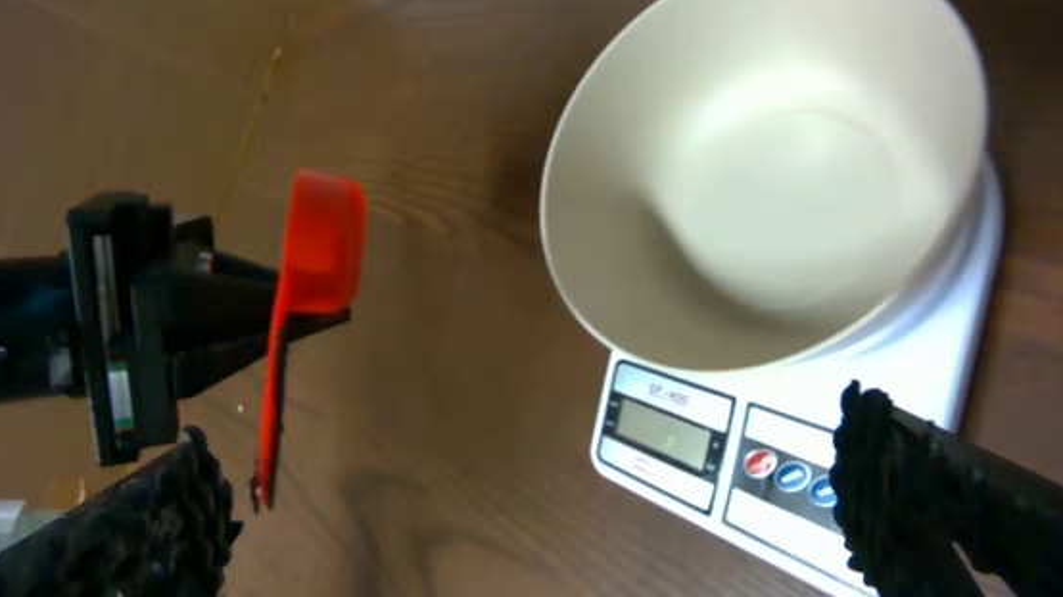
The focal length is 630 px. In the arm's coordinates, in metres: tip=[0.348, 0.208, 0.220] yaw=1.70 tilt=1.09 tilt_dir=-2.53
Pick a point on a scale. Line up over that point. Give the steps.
Scale: at (712, 442)
Where the gripper would land: (892, 532)
Error right in the image ≈ -0.060 m
Error up in the image ≈ 0.039 m
Image right, in the arm's axes = (cos(yaw), sin(yaw)) = (cos(1.70), sin(1.70)) = (-0.129, 0.992)
Image up, in the arm's axes = (-sin(yaw), cos(yaw)) = (-0.992, -0.129)
Move = error right × image right + error up × image up = -0.060 × (-0.129, 0.992) + 0.039 × (-0.992, -0.129) = (-0.031, -0.065) m
New position = tip + move = (0.348, 0.208) + (-0.031, -0.065) = (0.317, 0.143) m
Distance to move = √((-0.031)² + (-0.065)²) = 0.072 m
Lined up to begin with (within 0.02 m)? 0.072 ≥ 0.02, so no
